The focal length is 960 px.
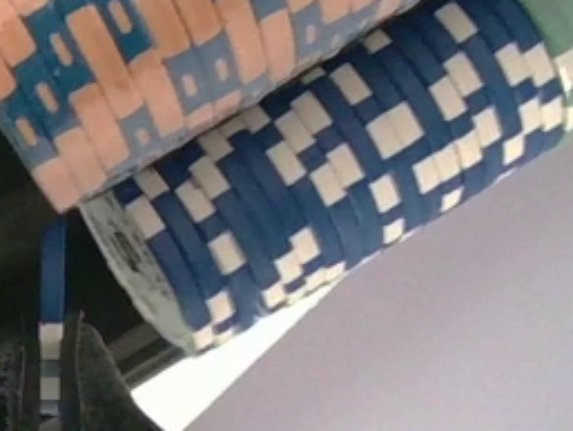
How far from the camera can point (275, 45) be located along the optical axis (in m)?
0.100

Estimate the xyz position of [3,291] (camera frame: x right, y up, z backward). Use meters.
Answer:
(-0.047, -0.013, -0.153)

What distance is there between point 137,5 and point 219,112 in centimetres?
1.9

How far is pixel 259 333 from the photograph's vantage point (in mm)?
310

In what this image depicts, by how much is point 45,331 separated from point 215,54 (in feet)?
0.167

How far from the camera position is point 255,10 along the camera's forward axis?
96 millimetres

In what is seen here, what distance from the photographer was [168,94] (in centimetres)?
9.6

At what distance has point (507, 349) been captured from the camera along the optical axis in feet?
1.112

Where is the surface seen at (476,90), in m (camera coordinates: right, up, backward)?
(0.025, 0.017, -0.141)

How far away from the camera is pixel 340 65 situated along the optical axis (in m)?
0.138

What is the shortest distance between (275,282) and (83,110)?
5.6 centimetres

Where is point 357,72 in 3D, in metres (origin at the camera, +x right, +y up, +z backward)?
(0.009, 0.020, -0.138)

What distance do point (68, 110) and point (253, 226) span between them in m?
0.049

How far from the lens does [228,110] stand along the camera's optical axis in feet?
0.352

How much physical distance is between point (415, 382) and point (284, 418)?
0.053 metres

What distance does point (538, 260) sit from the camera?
13.35 inches

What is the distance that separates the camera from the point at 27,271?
15.2 centimetres
